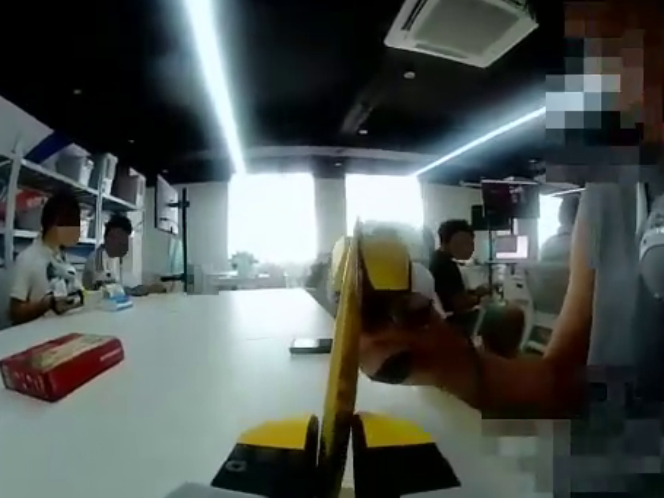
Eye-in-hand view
Prompt: Tell me the distance between the camera and the spot at pixel 222,139. Roughly is fine. Write numbers in words.
Response: four hundred twenty-two centimetres

Prompt: Which is more close to camera, the white tabletop @ 178,371 or the yellow pouch @ 350,342?
Response: the yellow pouch

Prompt: Figure out the depth difference between the spot at pixel 91,342 and the closer spot at pixel 530,396
Roughly is fine. Write numbers in words.
Response: seventeen centimetres

